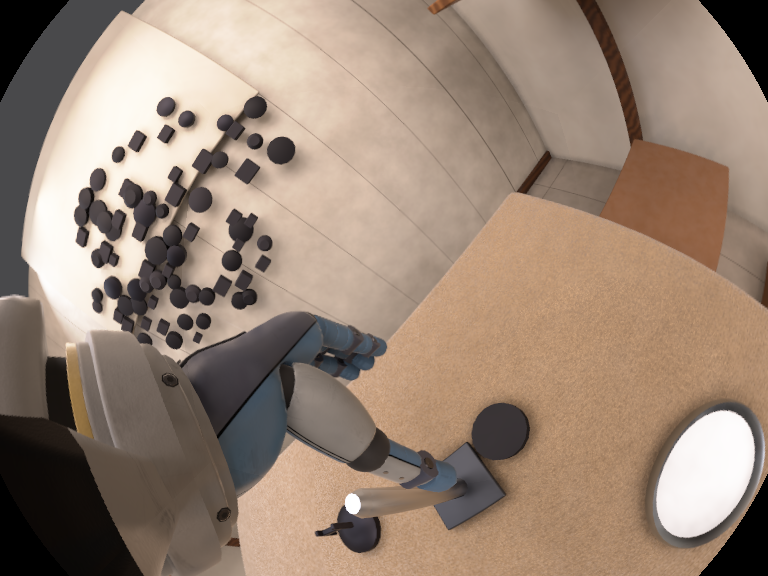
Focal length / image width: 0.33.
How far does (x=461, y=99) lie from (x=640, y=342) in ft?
4.094

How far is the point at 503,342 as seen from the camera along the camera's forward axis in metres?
0.358

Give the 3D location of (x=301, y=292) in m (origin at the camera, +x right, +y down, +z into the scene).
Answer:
(-0.378, 0.021, 1.137)

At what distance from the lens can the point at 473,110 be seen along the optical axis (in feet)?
3.336

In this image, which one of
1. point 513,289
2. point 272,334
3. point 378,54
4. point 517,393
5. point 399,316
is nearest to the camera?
point 272,334

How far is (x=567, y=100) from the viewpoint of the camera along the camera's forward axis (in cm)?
81.0

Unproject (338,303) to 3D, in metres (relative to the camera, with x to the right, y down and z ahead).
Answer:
(-0.221, 0.075, 1.234)

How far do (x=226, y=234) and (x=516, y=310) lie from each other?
1032mm

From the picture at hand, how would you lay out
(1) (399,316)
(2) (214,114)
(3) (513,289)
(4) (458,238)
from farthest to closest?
(1) (399,316) → (4) (458,238) → (2) (214,114) → (3) (513,289)

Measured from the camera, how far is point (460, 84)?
36.67 inches

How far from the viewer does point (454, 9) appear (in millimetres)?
703

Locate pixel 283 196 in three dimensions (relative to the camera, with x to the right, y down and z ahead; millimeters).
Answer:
(-399, -363, 924)

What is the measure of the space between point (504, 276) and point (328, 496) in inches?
22.53

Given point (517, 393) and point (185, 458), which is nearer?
point (185, 458)

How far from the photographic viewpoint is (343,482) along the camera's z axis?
41.6 cm

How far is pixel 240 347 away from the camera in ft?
0.220

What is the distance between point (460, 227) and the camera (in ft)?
4.259

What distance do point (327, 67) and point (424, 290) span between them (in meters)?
1.189

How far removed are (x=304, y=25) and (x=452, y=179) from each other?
996 mm

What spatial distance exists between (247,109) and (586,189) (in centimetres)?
162.2

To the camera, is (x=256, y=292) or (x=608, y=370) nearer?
(x=608, y=370)

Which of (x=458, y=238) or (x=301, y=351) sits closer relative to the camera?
(x=301, y=351)

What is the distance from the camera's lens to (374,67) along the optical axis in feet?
2.591
